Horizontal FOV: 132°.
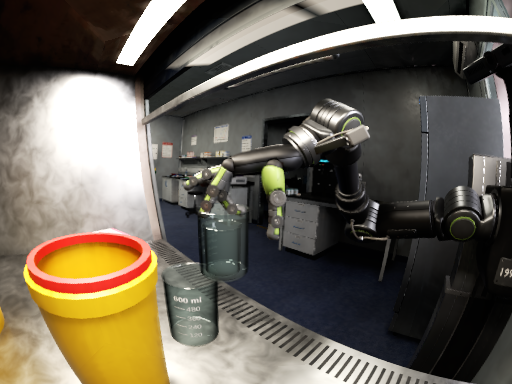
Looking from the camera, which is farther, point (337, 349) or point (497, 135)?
point (497, 135)

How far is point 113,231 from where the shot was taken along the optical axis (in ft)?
2.127

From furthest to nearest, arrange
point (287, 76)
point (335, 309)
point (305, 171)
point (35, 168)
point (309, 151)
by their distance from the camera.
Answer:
point (305, 171), point (287, 76), point (335, 309), point (35, 168), point (309, 151)

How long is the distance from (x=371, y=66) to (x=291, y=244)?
2.810 meters

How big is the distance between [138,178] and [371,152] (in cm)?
297.9

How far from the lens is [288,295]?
1.866 meters

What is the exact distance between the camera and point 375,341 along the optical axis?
1152 mm

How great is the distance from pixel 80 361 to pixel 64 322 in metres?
0.051

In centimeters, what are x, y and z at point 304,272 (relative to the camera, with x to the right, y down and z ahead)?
(54.6, 90.6, 235.8)

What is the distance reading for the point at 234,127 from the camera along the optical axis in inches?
193.30

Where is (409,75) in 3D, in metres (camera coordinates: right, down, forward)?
(2.132, -1.618, 2.282)

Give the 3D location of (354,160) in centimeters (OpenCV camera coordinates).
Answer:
(16.1, -5.1, 33.7)

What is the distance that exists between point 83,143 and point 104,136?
8.2cm

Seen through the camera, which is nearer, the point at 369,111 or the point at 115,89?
the point at 115,89

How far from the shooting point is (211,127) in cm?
557.2

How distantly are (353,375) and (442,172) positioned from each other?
1.298 meters

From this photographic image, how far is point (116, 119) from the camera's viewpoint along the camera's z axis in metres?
0.658

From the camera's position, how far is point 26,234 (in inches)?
17.69

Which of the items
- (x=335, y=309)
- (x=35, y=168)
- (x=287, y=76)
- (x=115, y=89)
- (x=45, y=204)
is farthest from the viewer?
(x=287, y=76)

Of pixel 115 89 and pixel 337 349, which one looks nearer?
pixel 337 349

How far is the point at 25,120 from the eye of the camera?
41.3cm

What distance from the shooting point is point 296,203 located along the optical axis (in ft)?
9.203

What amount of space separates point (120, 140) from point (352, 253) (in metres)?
3.137
